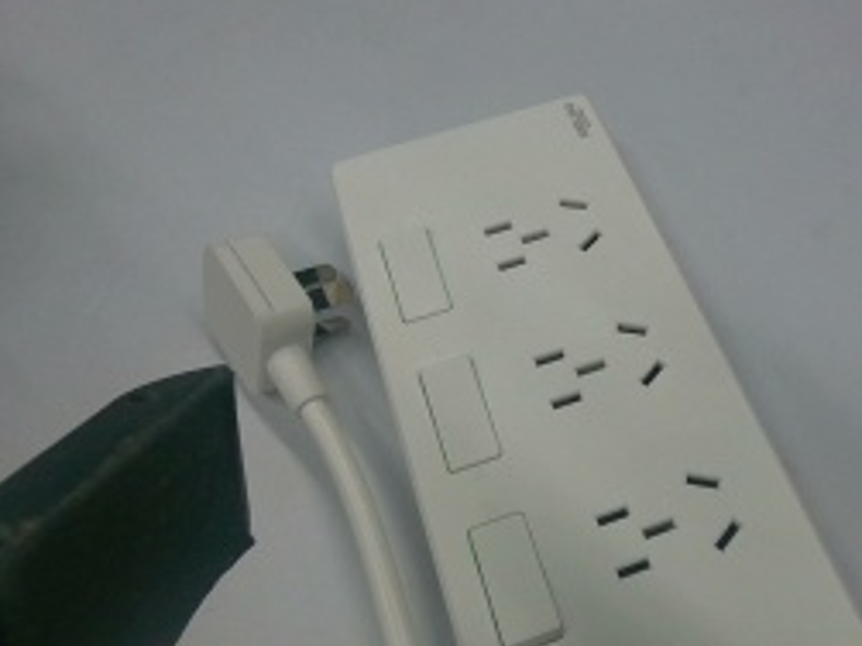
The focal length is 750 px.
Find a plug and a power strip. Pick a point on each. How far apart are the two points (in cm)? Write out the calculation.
Plug: at (255, 307), depth ~ 19.0 cm
Power strip: at (616, 448), depth ~ 18.1 cm
Gap across the image ~ 9.7 cm
Depth gap = 19.0 - 18.1 = 0.9 cm
Straight-line distance = sqrt(gap across the image**2 + depth gap**2) = sqrt(9.7**2 + 0.9**2) = 9.7 cm
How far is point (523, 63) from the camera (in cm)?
27.7
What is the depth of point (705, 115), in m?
0.26
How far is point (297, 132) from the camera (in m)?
0.27
